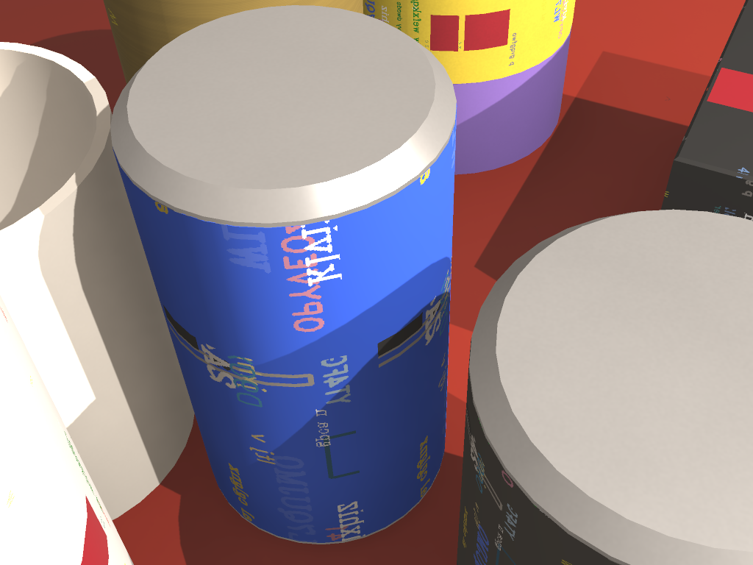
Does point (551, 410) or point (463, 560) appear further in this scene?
point (463, 560)

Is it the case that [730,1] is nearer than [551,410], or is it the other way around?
[551,410]

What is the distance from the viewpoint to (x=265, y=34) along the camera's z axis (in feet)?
0.618

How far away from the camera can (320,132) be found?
16.6 cm

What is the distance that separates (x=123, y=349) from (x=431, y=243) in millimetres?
84

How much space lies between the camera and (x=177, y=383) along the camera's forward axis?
0.255 m

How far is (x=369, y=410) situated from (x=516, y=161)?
170 millimetres

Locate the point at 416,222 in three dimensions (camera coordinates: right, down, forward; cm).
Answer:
(0.7, -1.1, 17.2)

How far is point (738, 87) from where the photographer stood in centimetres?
24.2

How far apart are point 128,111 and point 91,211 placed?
3.1cm

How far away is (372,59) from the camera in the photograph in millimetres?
181

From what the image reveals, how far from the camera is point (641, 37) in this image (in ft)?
1.309

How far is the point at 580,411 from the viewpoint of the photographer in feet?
0.454

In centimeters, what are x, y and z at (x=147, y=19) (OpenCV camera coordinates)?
(-6.0, -6.8, 24.3)

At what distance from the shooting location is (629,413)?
13.8cm

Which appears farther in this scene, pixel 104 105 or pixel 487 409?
pixel 104 105

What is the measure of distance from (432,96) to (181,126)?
0.151 feet
